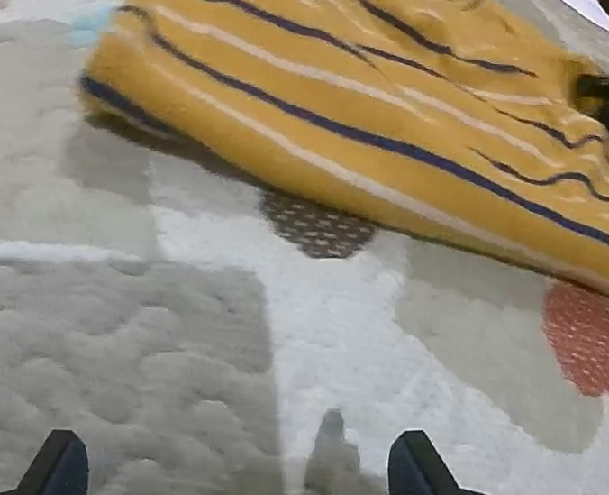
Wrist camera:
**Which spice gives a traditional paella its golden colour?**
Saffron

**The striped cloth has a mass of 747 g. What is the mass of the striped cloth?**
747 g

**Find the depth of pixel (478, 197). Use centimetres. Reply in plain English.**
Looking through the camera, pixel (478, 197) is about 22.6 cm away.

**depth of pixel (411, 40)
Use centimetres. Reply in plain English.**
The camera depth at pixel (411, 40) is 29.2 cm.

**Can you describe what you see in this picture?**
A mustard-yellow cloth with navy and pale stripes lies on a quilted cover patterned with grey, white, brown and red shapes, with two dark gripper tips at the bottom edge.

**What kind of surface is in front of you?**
A quilted, patterned fabric cover

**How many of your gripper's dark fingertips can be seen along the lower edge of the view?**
Two dark fingertips are visible.

